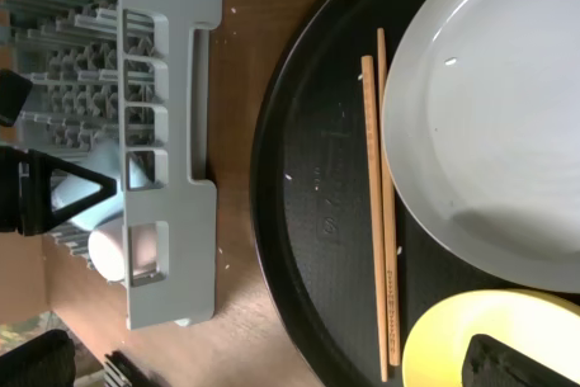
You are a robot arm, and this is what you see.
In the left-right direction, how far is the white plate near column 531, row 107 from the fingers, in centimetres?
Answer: Right by 14.5 centimetres.
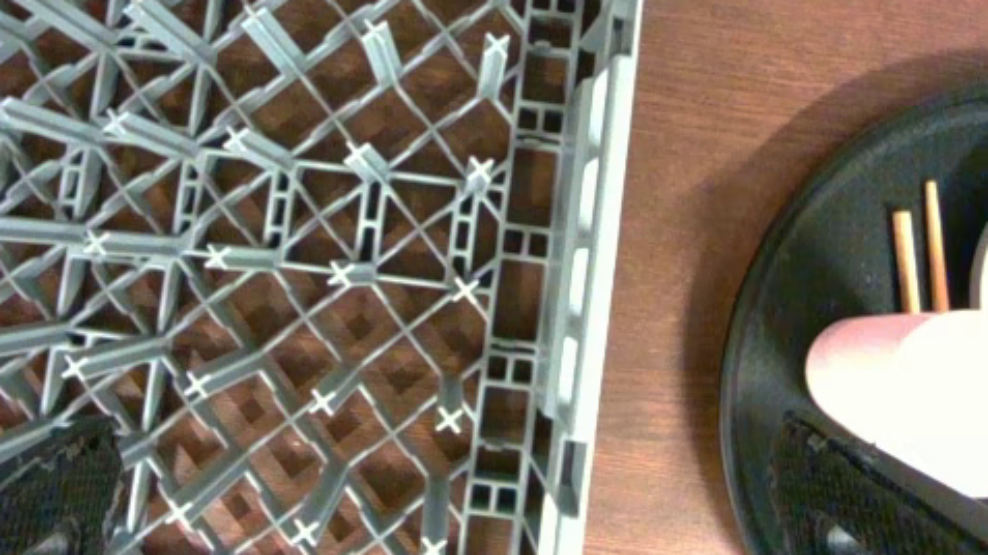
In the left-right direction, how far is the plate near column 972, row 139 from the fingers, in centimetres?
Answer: Right by 29.2 centimetres.
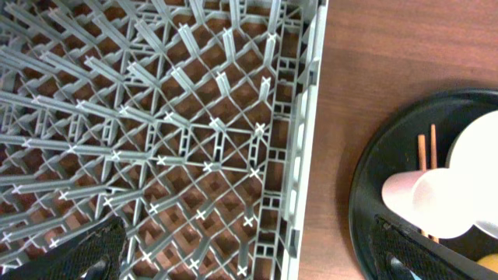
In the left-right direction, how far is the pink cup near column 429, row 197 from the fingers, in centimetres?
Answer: Right by 20.4 centimetres.
